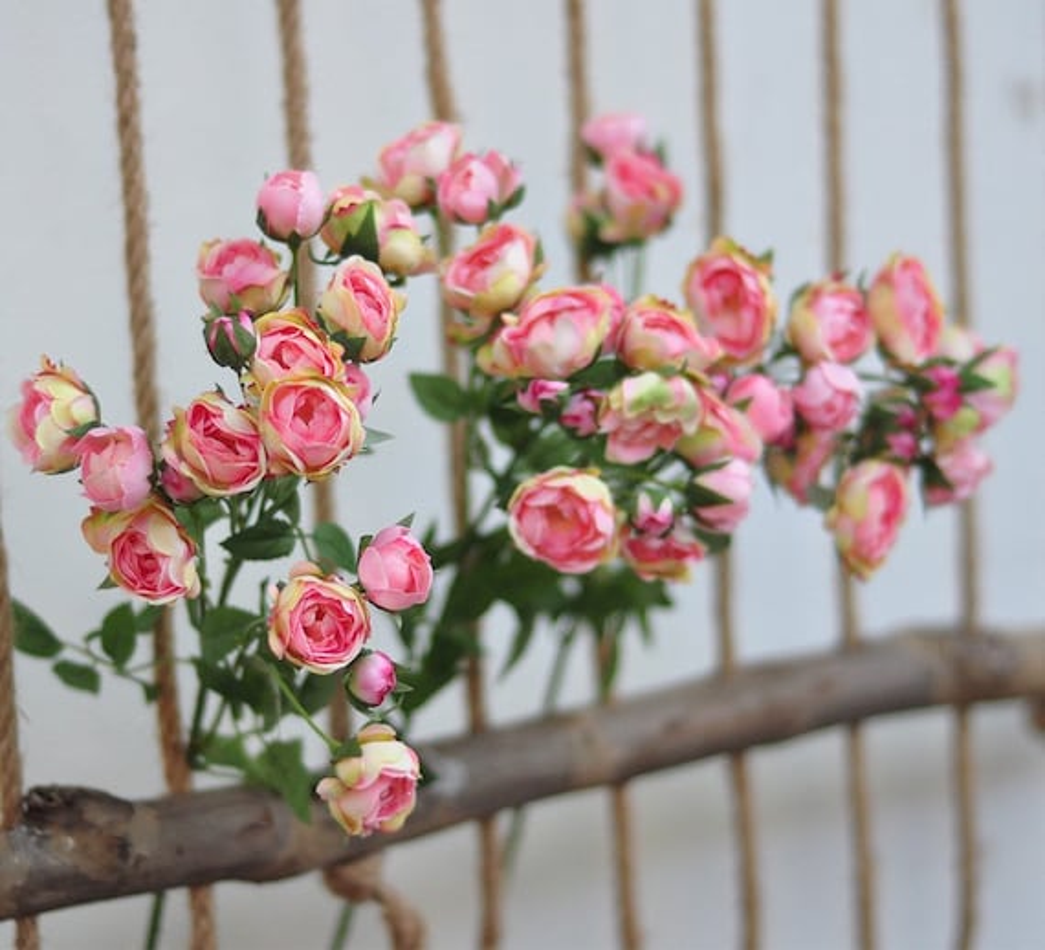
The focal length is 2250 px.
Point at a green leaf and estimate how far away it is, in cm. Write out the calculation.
Position in the image: (286, 776)
Endpoints: (270, 745), (308, 820)
Apparent size = √((308 − 270)² + (820 − 745)²) = 84 px
Actual size ≈ 2.9 cm
Depth = focal length × actual size / apparent size = 2250 × 2.9 / 84 = 77.7 cm
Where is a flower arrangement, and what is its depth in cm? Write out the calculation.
Position in the image: (539, 444)
Endpoints: (19, 606), (1009, 349)
Apparent size = √((1009 − 19)² + (606 − 349)²) = 1023 px
Actual size ≈ 33.8 cm
Depth = focal length × actual size / apparent size = 2250 × 33.8 / 1023 = 74.3 cm
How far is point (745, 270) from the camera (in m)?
0.77
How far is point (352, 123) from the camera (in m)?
0.89
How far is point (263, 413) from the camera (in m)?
0.66
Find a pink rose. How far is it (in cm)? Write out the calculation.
Position in the image: (550, 334)
Endpoints: (479, 367), (615, 303)
Apparent size = √((615 − 479)² + (367 − 303)²) = 150 px
Actual size ≈ 4.8 cm
Depth = focal length × actual size / apparent size = 2250 × 4.8 / 150 = 72.0 cm
